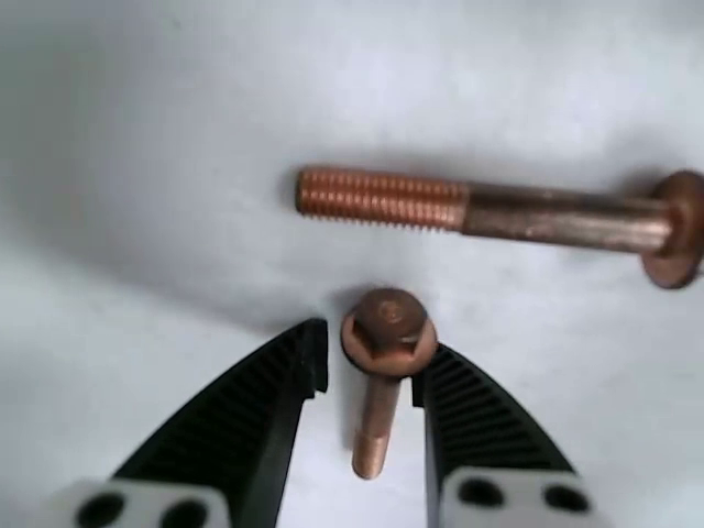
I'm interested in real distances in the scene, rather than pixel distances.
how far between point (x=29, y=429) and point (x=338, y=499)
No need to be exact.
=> 99 millimetres
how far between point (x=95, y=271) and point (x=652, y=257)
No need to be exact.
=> 112 millimetres
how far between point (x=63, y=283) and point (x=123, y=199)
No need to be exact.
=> 30 millimetres
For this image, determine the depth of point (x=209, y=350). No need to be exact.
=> 125 millimetres
